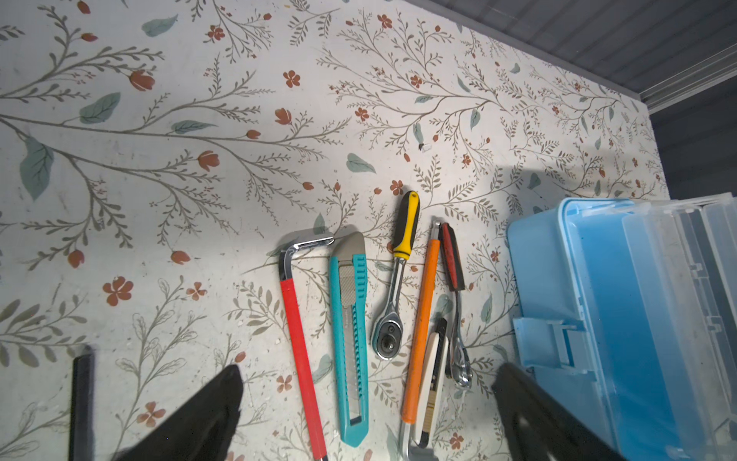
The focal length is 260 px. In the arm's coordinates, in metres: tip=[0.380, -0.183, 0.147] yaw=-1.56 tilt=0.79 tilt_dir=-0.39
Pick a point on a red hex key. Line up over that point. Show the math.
Red hex key: pixel (298, 339)
Going straight down, the gripper lands at: (308, 337)
Error right in the image ≈ -0.009 m
Error up in the image ≈ 0.000 m
Image right, in the arm's axes = (cos(yaw), sin(yaw)) = (cos(-1.56), sin(-1.56)) = (0.011, -1.000)
Image up, in the arm's axes = (-sin(yaw), cos(yaw)) = (1.000, 0.011)
Move = error right · image right + error up · image up = -0.009 · (0.011, -1.000) + 0.000 · (1.000, 0.011) = (0.000, 0.009) m
New position = tip + move = (0.380, -0.183) + (0.000, 0.009) = (0.380, -0.174) m
Length of the move = √(0.000² + 0.009²) = 0.009 m
Lined up to begin with (within 0.02 m)? 0.009 < 0.02, so yes
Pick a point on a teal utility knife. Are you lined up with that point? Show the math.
Teal utility knife: pixel (350, 339)
Going straight down, the gripper lands at: (308, 337)
Error right in the image ≈ 0.035 m
Error up in the image ≈ -0.003 m
Image right, in the arm's axes = (cos(yaw), sin(yaw)) = (cos(-1.56), sin(-1.56)) = (0.011, -1.000)
Image up, in the arm's axes = (-sin(yaw), cos(yaw)) = (1.000, 0.011)
Move = error right · image right + error up · image up = 0.035 · (0.011, -1.000) + (-0.003) · (1.000, 0.011) = (-0.003, -0.035) m
New position = tip + move = (0.380, -0.183) + (-0.003, -0.035) = (0.377, -0.218) m
Length of the move = √((-0.003)² + (-0.035)²) = 0.035 m
Lined up (within 0.02 m)? 0.035 ≥ 0.02, so no
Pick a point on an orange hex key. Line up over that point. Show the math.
Orange hex key: pixel (418, 339)
Going straight down, the gripper lands at: (308, 337)
Error right in the image ≈ 0.101 m
Error up in the image ≈ -0.006 m
Image right, in the arm's axes = (cos(yaw), sin(yaw)) = (cos(-1.56), sin(-1.56)) = (0.011, -1.000)
Image up, in the arm's axes = (-sin(yaw), cos(yaw)) = (1.000, 0.011)
Move = error right · image right + error up · image up = 0.101 · (0.011, -1.000) + (-0.006) · (1.000, 0.011) = (-0.005, -0.101) m
New position = tip + move = (0.380, -0.183) + (-0.005, -0.101) = (0.375, -0.284) m
Length of the move = √((-0.005)² + (-0.101)²) = 0.101 m
Lined up to begin with (within 0.02 m)? 0.101 ≥ 0.02, so no
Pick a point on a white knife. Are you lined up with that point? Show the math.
White knife: pixel (433, 379)
Going straight down, the gripper lands at: (308, 337)
Error right in the image ≈ 0.116 m
Error up in the image ≈ -0.040 m
Image right, in the arm's axes = (cos(yaw), sin(yaw)) = (cos(-1.56), sin(-1.56)) = (0.011, -1.000)
Image up, in the arm's axes = (-sin(yaw), cos(yaw)) = (1.000, 0.011)
Move = error right · image right + error up · image up = 0.116 · (0.011, -1.000) + (-0.040) · (1.000, 0.011) = (-0.039, -0.116) m
New position = tip + move = (0.380, -0.183) + (-0.039, -0.116) = (0.341, -0.299) m
Length of the move = √((-0.039)² + (-0.116)²) = 0.122 m
Lined up (within 0.02 m)? 0.122 ≥ 0.02, so no
